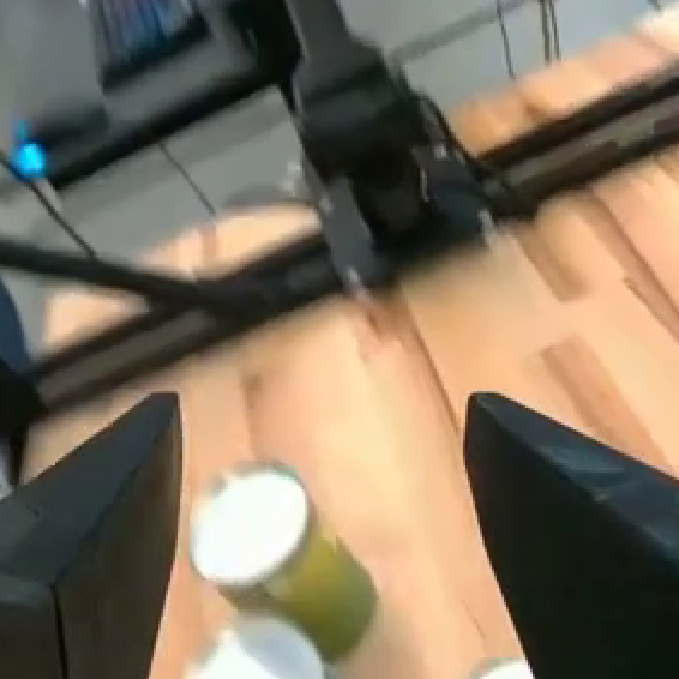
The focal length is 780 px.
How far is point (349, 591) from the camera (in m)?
0.400
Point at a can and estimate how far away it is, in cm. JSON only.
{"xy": [269, 555], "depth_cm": 36.0}
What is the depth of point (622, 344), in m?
0.477
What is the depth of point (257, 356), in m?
0.615
